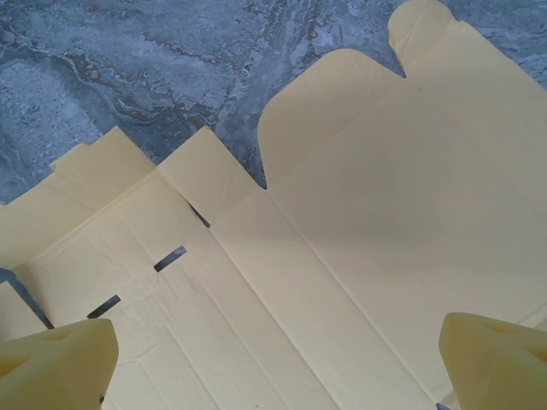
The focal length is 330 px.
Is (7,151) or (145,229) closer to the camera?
(145,229)

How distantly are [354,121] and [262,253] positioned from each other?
0.09 metres

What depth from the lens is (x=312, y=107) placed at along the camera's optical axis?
19.6cm

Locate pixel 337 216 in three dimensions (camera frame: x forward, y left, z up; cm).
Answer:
(18.5, -3.5, -0.6)

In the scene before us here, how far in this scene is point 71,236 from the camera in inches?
8.16

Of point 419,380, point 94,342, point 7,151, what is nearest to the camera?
point 94,342

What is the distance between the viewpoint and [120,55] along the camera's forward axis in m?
0.22

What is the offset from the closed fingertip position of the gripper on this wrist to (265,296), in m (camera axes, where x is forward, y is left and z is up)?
(0.091, 0.006, -0.015)

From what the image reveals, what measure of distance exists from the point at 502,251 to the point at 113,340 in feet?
0.59

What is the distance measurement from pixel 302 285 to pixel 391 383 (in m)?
0.07

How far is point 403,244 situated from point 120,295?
165 millimetres

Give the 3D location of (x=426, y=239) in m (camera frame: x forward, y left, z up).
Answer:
(0.176, -0.081, -0.018)

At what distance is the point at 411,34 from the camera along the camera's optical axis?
193 millimetres

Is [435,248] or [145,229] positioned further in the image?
[145,229]

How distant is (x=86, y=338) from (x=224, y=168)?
0.427 feet

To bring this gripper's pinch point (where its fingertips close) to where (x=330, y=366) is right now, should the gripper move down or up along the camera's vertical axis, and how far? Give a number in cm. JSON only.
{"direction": "down", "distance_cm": 4.9}

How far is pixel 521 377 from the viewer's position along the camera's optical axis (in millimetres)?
65

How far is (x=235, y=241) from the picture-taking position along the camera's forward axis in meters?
0.19

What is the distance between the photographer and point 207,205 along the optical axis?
19.7 cm

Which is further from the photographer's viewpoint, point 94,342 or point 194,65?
point 194,65

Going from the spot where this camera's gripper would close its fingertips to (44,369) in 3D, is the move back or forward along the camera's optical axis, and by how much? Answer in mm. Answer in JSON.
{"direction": "back", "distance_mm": 26}

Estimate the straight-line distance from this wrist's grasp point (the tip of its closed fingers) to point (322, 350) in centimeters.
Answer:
9.6

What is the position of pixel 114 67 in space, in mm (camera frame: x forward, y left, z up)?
(220, 106, 91)

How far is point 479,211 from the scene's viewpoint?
0.17 m

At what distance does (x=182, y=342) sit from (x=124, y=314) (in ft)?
0.13

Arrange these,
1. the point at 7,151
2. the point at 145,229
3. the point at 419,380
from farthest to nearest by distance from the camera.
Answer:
the point at 7,151, the point at 145,229, the point at 419,380

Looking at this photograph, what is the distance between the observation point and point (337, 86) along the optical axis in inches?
7.69
